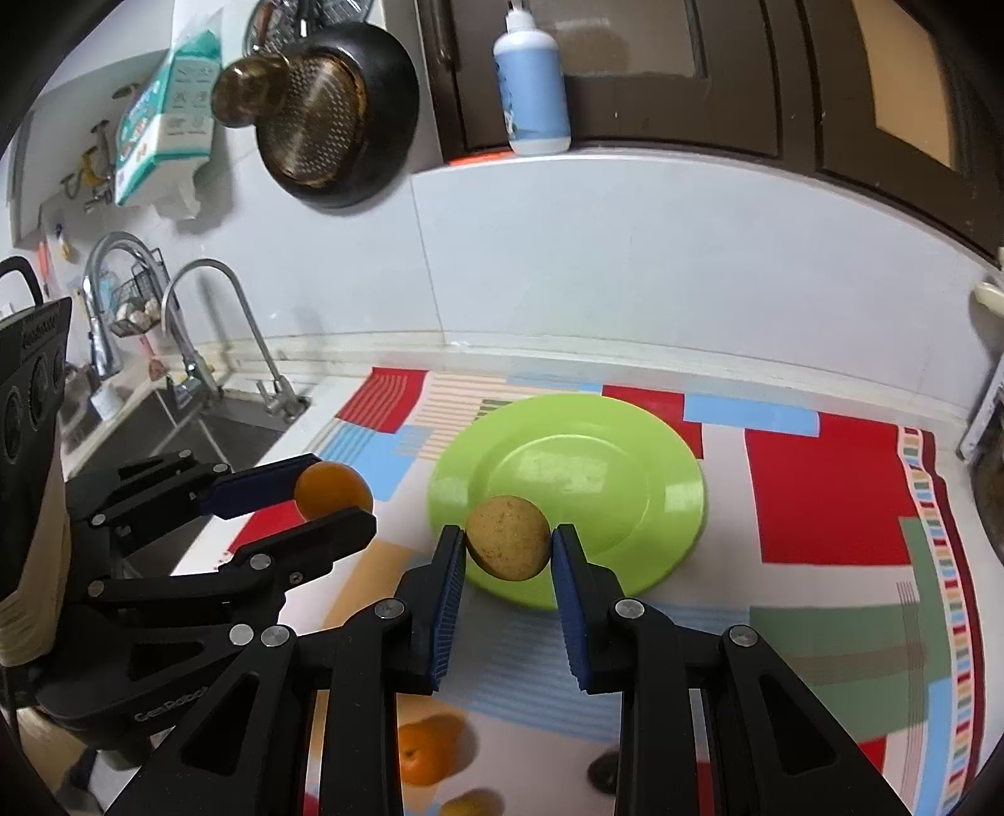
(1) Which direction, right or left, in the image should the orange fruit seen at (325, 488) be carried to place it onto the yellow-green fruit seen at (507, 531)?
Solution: right
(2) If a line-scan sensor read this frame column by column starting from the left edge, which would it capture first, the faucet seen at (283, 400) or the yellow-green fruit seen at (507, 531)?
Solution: the faucet
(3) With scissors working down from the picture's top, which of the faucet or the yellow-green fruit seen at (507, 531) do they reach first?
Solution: the faucet
